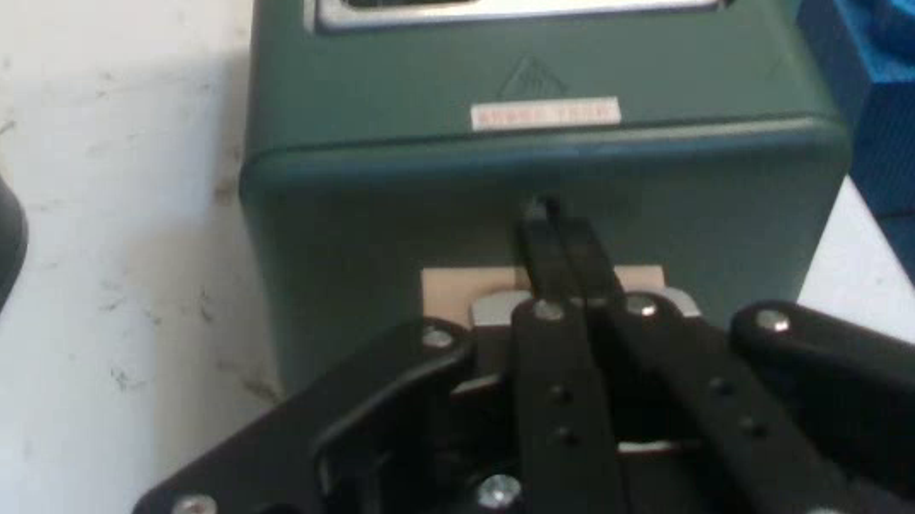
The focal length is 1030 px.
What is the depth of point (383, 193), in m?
0.211
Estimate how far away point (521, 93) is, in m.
0.217
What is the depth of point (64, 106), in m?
0.448
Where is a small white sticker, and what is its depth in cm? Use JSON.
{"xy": [548, 111], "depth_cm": 21.3}
